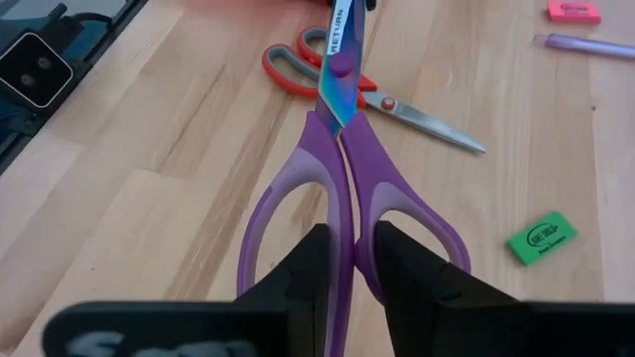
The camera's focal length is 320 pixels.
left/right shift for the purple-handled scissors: Left by 1.2 centimetres
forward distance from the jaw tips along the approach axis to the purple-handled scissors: 1.1 centimetres
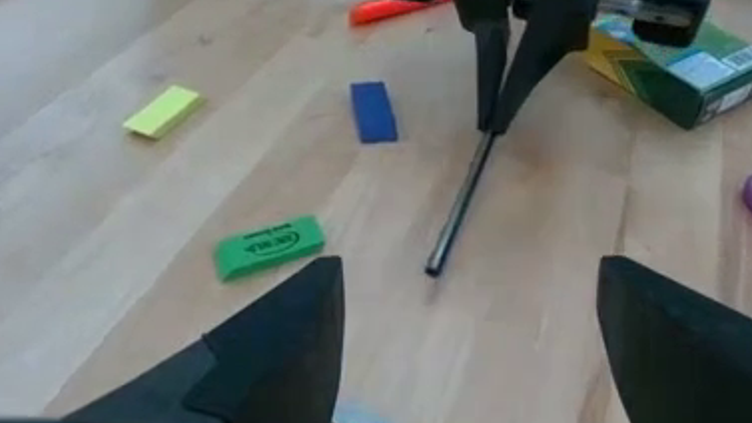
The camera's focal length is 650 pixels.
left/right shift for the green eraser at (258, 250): Left by 8.2 centimetres
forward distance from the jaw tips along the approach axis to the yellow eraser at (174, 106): 26.3 centimetres
